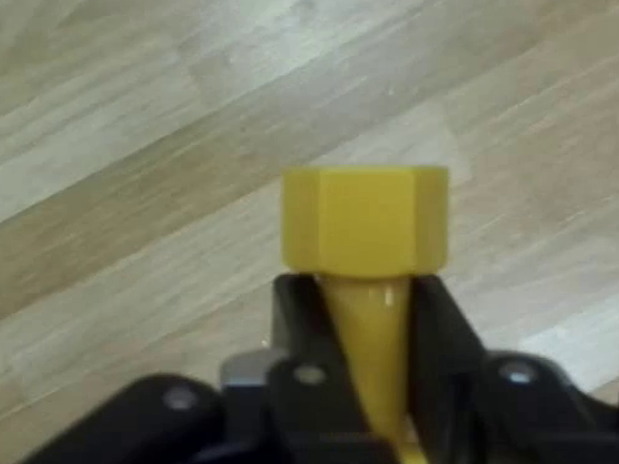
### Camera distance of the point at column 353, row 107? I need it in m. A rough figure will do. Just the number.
0.28

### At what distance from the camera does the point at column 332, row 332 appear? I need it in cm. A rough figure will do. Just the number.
15

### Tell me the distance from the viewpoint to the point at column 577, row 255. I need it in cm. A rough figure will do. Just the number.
30

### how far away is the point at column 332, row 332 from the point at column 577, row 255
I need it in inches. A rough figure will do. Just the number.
7

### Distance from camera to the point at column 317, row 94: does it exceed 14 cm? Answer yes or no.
yes

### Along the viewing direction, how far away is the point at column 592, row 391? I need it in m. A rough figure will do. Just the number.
0.31

